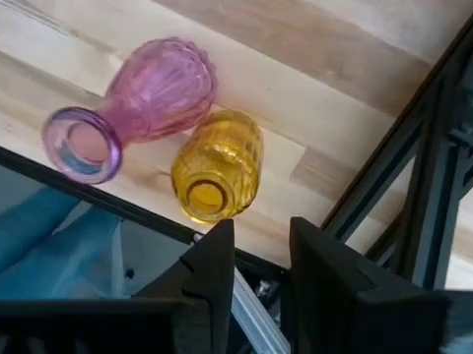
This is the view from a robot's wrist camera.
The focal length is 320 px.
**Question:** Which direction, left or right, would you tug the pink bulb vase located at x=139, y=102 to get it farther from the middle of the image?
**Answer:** left

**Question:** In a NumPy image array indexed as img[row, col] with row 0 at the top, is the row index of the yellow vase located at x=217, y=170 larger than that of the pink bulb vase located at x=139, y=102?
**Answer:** yes

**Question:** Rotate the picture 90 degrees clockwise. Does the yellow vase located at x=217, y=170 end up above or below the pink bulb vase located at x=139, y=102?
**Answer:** below

